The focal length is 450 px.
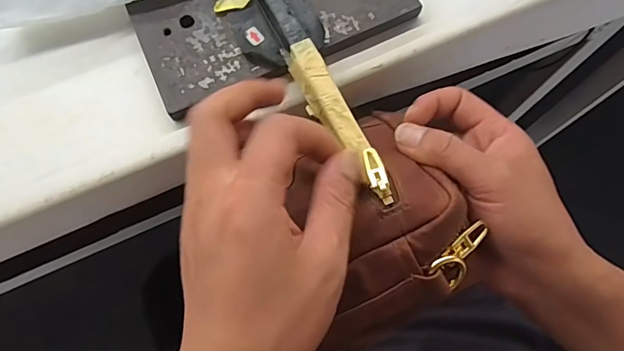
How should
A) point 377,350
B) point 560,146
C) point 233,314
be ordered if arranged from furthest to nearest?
point 560,146 → point 377,350 → point 233,314

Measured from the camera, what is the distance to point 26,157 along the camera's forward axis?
28.0cm

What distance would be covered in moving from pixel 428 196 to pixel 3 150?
0.26 meters

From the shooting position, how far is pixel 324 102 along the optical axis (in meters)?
0.25

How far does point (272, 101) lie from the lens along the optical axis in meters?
0.24

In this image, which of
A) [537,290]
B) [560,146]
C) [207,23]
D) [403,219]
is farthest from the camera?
[560,146]

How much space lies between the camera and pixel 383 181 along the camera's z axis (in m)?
0.23

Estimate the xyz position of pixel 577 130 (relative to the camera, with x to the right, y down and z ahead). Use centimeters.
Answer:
(98.3, -17.2, 172.5)

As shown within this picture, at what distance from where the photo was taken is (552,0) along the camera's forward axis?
0.32 metres

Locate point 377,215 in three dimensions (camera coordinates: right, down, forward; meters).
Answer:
(0.033, 0.019, 0.230)

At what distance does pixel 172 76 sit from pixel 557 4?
27.1cm

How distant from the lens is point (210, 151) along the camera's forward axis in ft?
0.69

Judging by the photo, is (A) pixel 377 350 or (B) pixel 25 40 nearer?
(B) pixel 25 40

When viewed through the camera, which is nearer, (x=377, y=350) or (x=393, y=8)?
(x=393, y=8)

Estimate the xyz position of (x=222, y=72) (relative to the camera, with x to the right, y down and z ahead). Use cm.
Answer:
(-5.8, -6.7, 28.4)

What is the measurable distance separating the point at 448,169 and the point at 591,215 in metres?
1.78

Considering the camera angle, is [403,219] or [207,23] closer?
[403,219]

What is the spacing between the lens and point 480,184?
24.2cm

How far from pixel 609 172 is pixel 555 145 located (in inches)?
7.78

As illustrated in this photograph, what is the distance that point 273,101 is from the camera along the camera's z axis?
0.24 meters

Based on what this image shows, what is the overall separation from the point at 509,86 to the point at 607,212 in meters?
1.33

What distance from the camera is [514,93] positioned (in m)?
0.69

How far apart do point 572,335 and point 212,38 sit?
0.927 feet
